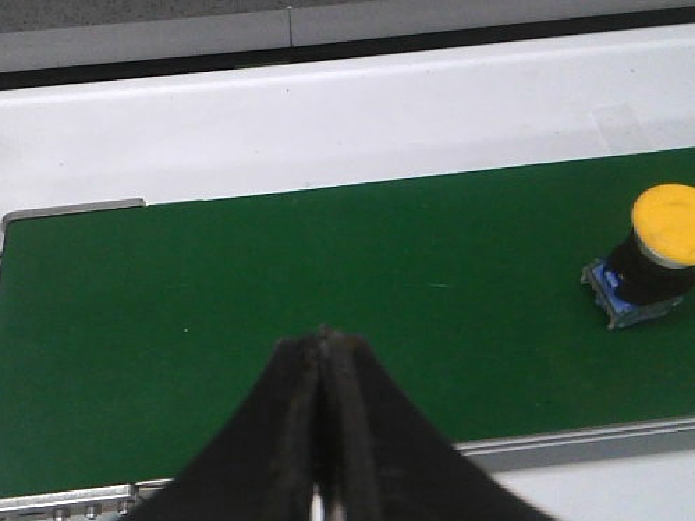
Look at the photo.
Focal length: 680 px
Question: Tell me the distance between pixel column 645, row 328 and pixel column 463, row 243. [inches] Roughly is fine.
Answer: 4 in or so.

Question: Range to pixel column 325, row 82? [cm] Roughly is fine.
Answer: It's 51 cm away.

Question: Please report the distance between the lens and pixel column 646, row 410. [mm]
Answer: 323 mm.

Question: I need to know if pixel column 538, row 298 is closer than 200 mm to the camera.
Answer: no

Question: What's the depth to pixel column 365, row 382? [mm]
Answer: Somewhere near 98 mm.

